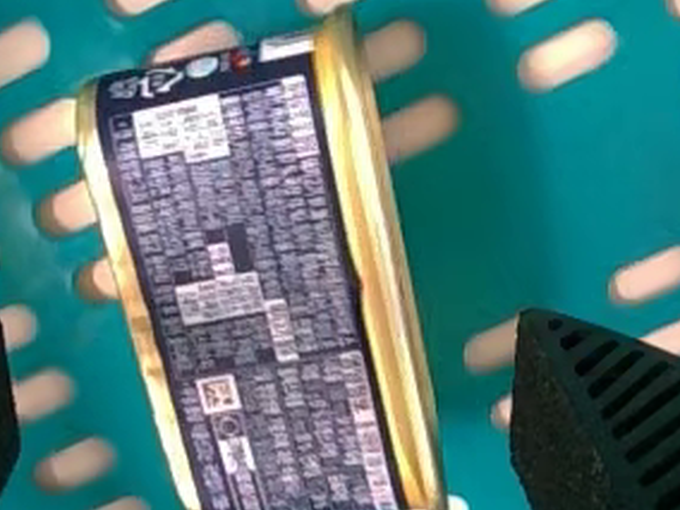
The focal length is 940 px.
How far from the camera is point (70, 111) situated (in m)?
0.211

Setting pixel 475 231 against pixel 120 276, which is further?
pixel 475 231

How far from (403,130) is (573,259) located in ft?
0.167

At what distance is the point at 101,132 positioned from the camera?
0.163 m

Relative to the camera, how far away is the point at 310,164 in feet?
0.528

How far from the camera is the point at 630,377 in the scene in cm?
11.3

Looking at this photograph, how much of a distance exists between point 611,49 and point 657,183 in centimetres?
3.3

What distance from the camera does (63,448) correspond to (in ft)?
0.753

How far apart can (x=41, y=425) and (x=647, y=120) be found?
16.1cm

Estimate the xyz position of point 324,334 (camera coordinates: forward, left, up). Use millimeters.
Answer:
(167, 3, -14)

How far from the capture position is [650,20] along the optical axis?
21.0 centimetres

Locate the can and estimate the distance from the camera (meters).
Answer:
(257, 293), 0.166 meters

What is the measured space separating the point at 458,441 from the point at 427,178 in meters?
0.067

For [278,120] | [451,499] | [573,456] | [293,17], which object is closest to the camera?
[573,456]

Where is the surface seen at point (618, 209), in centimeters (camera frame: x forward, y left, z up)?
(22.0, -6.5, 1.0)

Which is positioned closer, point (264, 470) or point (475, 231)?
point (264, 470)

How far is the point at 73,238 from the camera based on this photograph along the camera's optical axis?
0.714 ft

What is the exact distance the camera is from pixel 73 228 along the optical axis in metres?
0.217
